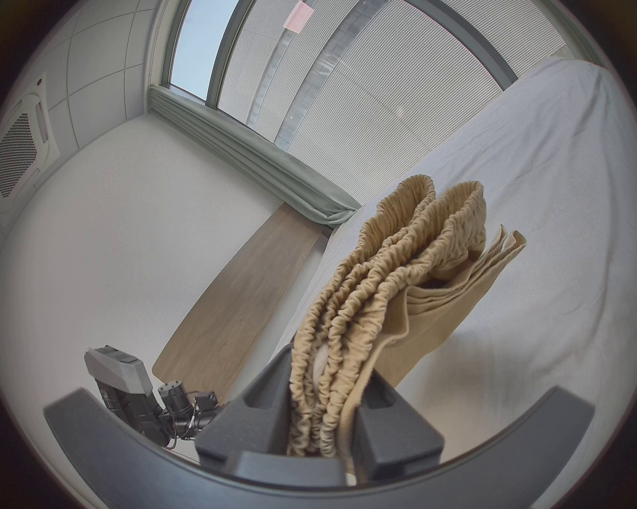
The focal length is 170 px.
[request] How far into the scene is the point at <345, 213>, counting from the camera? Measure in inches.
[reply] 51
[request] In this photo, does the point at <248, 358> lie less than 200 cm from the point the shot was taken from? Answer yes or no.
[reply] Yes.
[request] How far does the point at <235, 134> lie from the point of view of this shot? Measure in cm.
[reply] 106
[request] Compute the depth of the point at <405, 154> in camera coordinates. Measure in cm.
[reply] 92
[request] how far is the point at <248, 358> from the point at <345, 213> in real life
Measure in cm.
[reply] 115
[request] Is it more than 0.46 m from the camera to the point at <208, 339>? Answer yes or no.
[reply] Yes.
